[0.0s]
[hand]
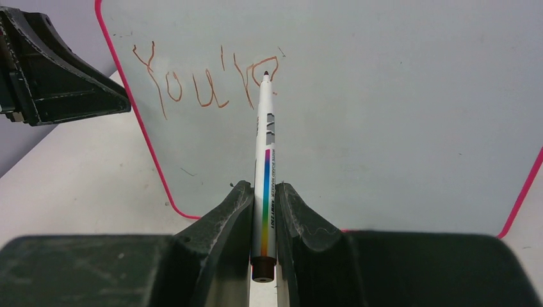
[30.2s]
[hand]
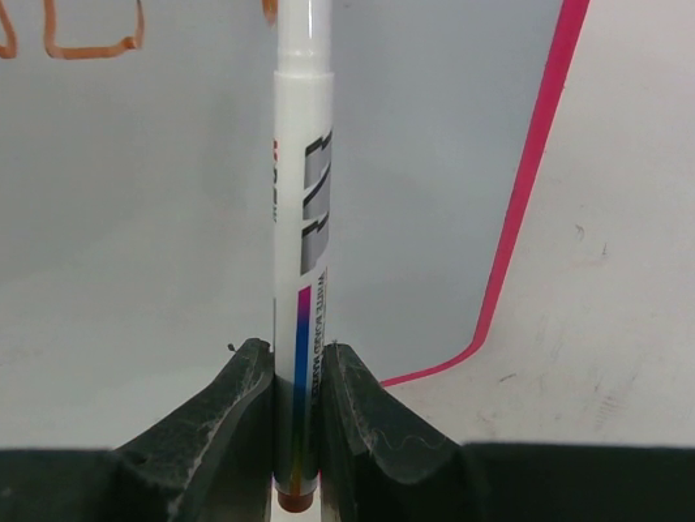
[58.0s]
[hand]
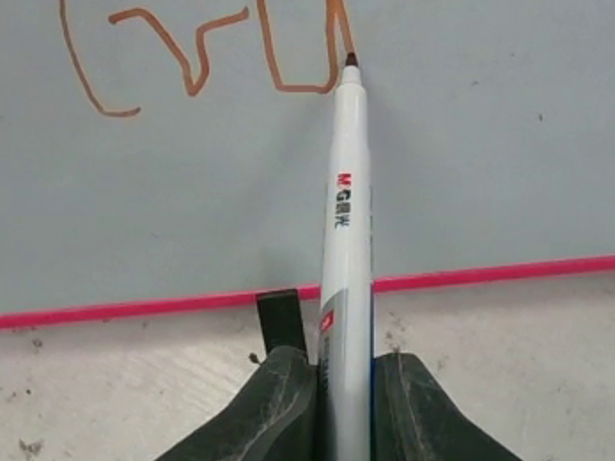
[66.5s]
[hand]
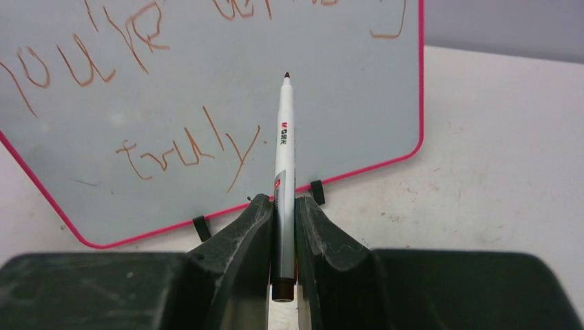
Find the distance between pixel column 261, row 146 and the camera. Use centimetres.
32 cm
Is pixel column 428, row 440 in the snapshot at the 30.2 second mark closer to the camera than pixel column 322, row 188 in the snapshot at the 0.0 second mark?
yes
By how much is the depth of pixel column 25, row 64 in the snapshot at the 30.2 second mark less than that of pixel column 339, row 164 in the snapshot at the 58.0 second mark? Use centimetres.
8 cm
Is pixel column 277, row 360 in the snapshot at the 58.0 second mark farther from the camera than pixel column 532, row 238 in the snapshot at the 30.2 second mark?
no
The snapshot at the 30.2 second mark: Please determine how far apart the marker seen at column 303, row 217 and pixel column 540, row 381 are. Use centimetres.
22 cm
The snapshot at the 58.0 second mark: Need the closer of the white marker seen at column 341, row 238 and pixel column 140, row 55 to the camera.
the white marker seen at column 341, row 238
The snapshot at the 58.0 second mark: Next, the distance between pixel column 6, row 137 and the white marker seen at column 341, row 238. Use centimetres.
11 cm
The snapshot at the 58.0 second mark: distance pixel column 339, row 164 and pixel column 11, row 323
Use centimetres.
14 cm
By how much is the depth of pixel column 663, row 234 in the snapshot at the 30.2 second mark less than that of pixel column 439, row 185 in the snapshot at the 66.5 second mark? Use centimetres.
7 cm
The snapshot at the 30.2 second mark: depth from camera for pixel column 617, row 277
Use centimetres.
30 cm
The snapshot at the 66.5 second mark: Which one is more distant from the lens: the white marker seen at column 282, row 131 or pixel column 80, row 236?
pixel column 80, row 236
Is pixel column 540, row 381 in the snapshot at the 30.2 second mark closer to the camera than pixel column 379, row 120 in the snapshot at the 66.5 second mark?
yes
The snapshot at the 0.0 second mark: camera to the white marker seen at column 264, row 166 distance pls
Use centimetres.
14 cm
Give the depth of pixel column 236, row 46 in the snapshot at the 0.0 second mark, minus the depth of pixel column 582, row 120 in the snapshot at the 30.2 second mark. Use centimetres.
-4 cm
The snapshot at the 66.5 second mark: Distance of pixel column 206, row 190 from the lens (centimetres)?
34 cm
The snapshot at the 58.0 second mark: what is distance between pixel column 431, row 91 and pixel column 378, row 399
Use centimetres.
11 cm
